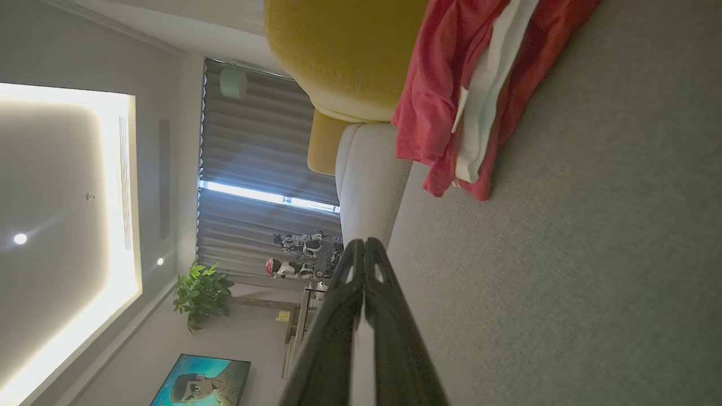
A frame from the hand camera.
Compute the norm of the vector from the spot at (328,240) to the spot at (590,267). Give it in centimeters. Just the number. 362.6
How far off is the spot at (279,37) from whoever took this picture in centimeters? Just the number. 49.0
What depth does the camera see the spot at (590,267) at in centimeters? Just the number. 13.3
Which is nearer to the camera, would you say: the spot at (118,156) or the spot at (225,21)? spot at (225,21)
